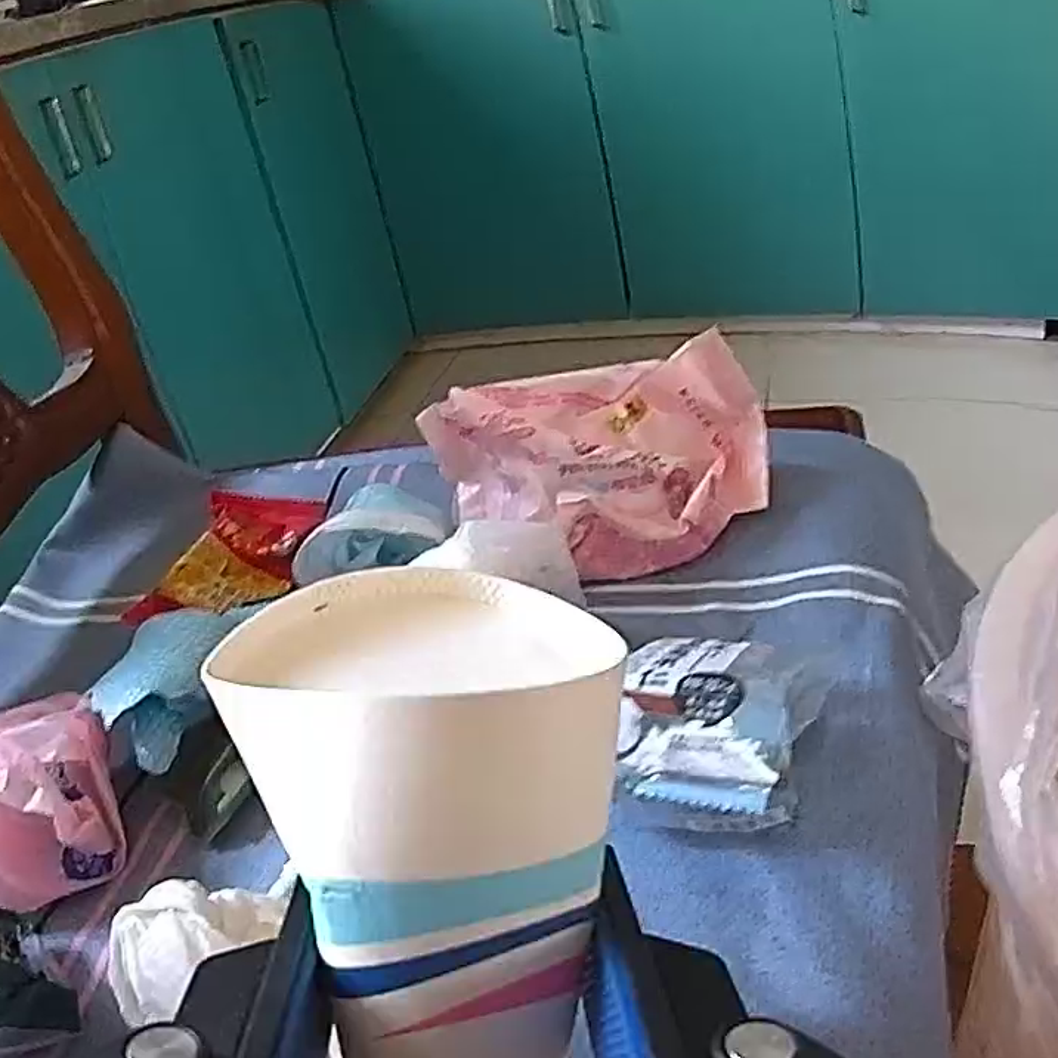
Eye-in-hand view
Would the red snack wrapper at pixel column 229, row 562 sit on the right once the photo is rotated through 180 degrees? Yes
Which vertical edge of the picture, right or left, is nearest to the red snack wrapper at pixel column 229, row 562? Left
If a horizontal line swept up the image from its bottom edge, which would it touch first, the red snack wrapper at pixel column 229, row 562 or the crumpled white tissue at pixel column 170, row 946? The crumpled white tissue
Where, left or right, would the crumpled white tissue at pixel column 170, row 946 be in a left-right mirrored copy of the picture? Right
